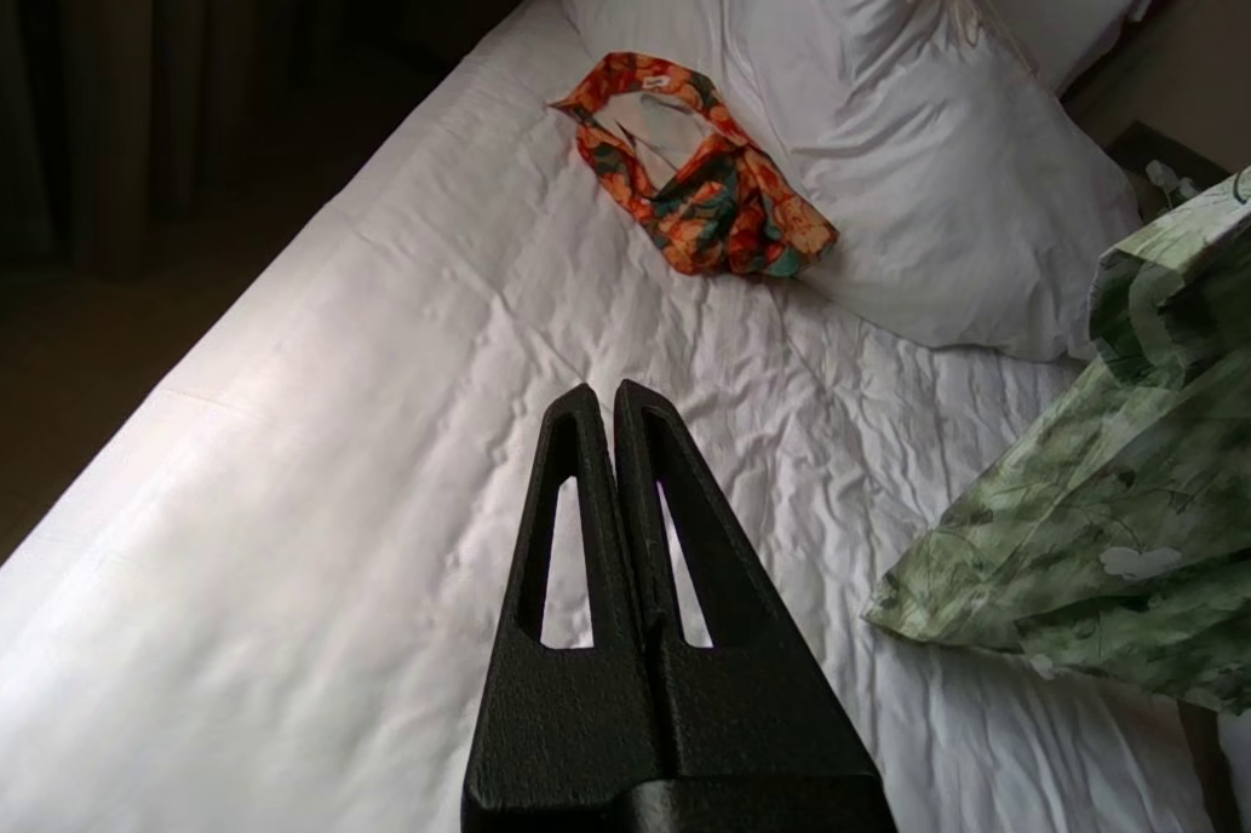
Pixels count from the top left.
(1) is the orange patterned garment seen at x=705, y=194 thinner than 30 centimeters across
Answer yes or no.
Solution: Yes
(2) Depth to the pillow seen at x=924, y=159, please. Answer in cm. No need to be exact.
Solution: 106 centimeters
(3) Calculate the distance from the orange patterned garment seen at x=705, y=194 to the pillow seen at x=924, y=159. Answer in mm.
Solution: 309 millimeters
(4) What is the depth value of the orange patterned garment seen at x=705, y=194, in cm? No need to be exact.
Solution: 105 centimeters
